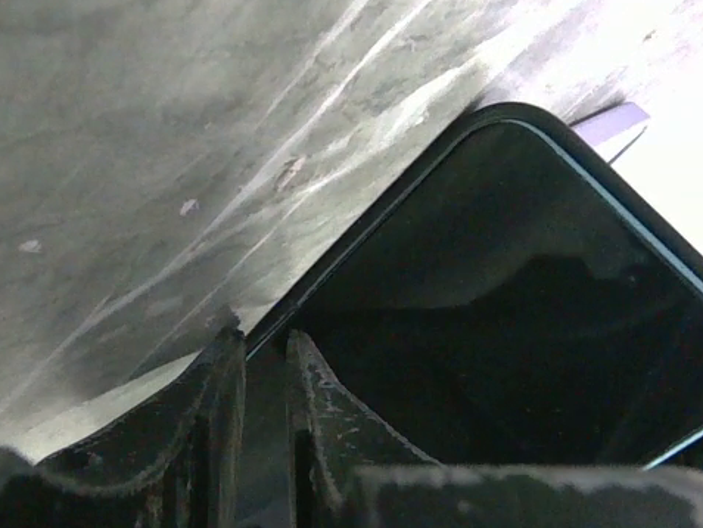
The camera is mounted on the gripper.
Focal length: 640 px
Query: My fingers vs the phone: how far apart, left to right in mm?
Result: Right by 55 mm.
